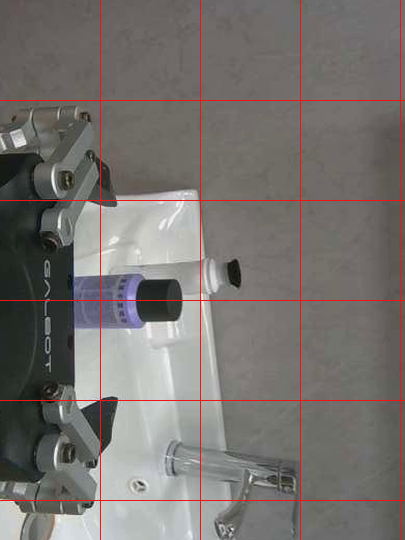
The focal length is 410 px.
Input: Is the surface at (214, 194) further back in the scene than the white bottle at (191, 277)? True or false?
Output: True.
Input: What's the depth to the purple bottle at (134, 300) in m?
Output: About 0.318 m.
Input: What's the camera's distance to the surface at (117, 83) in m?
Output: About 0.587 m.
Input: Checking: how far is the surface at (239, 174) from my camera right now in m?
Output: About 0.567 m.
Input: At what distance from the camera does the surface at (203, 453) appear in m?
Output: About 0.596 m.
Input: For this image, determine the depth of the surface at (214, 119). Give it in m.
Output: About 0.561 m.
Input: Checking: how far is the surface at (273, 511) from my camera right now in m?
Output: About 0.667 m.
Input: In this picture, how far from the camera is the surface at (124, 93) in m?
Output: About 0.588 m.
